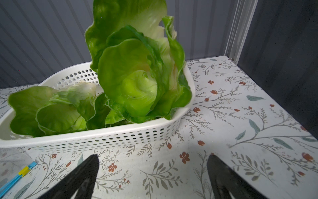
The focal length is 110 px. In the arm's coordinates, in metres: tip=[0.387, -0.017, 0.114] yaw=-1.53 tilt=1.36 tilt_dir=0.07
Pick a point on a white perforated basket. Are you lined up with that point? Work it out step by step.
White perforated basket: at (120, 138)
Going straight down, the gripper lands at: (164, 195)
Offset right in the image ≈ -0.062 m
Offset up in the image ≈ 0.057 m
Image right, in the arm's axes = (cos(yaw), sin(yaw)) = (cos(-1.53), sin(-1.53)) = (0.041, -0.999)
Image up, in the arm's axes = (-sin(yaw), cos(yaw)) = (0.999, 0.041)
Move = offset right × image right + offset up × image up = -0.062 × (0.041, -0.999) + 0.057 × (0.999, 0.041) = (0.054, 0.064) m
Goal = tip + move = (0.387, -0.017) + (0.054, 0.064) = (0.441, 0.047) m
Length of the move = √(0.054² + 0.064²) = 0.084 m
Lined up (within 0.02 m)? 0.084 ≥ 0.02, so no
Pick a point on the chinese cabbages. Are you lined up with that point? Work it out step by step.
Chinese cabbages: at (134, 82)
Going straight down, the gripper lands at: (164, 195)
Offset right in the image ≈ -0.026 m
Offset up in the image ≈ 0.088 m
Image right, in the arm's axes = (cos(yaw), sin(yaw)) = (cos(-1.53), sin(-1.53)) = (0.041, -0.999)
Image up, in the arm's axes = (-sin(yaw), cos(yaw)) = (0.999, 0.041)
Move = offset right × image right + offset up × image up = -0.026 × (0.041, -0.999) + 0.088 × (0.999, 0.041) = (0.087, 0.030) m
Goal = tip + move = (0.387, -0.017) + (0.087, 0.030) = (0.474, 0.013) m
Length of the move = √(0.087² + 0.030²) = 0.092 m
Lined up (within 0.02 m)? 0.092 ≥ 0.02, so no
